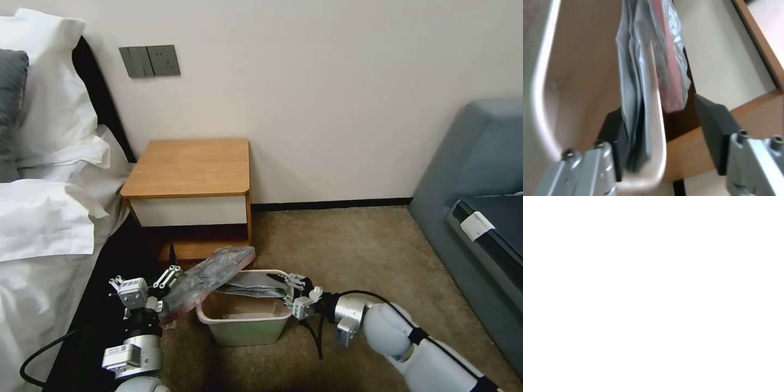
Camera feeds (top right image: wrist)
[request] Which is nearer to the camera, would you say: the point at (768,100) or the point at (697,10)?
[reply] point at (768,100)
[request] Give the depth of the point at (781,51) relative to the camera. Measure in inches. Leave out the unit.
[reply] 23.3
[request] How far is the point at (781,51) to the point at (739,24), in inches? Leave out the unit.
[reply] 14.6
[request] Please determine how far apart the point at (697,10) and the point at (780,37) are. Measure in inches. Leave out the unit.
[reply] 15.8
[request] Tell me how far into the scene the point at (739,24) sits, measured from the camera. Measure in inches. Leave out the unit.
[reply] 14.4
[request] The point at (728,50) is how far from the point at (768,100), in inches? Leave out the unit.
[reply] 4.9
[request] distance camera the point at (780,37)
Measure in inches. Leave out the unit.
[reply] 23.8
